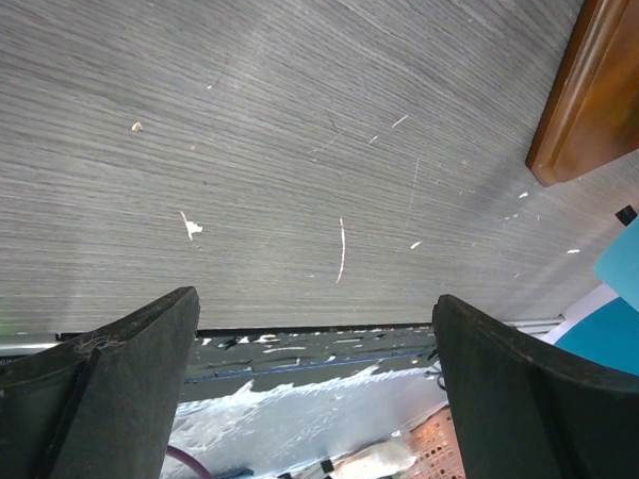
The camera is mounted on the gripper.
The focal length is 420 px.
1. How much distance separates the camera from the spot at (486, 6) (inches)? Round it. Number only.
8
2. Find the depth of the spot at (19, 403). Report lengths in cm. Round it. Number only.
6
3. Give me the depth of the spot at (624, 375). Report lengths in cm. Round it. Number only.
8
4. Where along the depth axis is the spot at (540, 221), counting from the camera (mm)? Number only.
412
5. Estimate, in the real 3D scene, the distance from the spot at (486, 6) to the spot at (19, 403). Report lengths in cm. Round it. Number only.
23
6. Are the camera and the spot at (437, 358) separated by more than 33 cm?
yes
